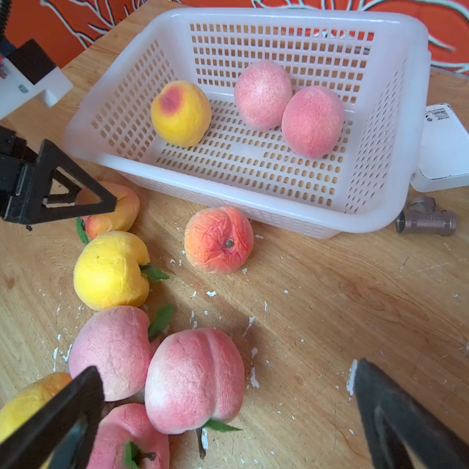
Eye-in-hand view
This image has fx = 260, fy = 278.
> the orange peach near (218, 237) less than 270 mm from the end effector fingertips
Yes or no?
yes
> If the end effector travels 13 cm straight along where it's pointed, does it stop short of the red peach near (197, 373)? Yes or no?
no
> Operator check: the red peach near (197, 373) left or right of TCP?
Pretty sure it's left.
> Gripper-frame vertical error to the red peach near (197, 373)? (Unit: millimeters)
The up/down move of the end effector in its own frame that lines it up with the red peach near (197, 373) is 87 mm down.
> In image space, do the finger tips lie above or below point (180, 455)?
The finger tips appear above point (180, 455) in the picture.
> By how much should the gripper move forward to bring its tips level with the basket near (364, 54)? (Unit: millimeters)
About 314 mm.
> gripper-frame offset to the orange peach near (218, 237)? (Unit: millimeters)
Move 13 mm left, 31 mm down and 160 mm forward.
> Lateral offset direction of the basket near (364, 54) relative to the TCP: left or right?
For the basket near (364, 54), it's right.
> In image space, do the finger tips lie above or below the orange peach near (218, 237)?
In the photo, the finger tips are below the orange peach near (218, 237).
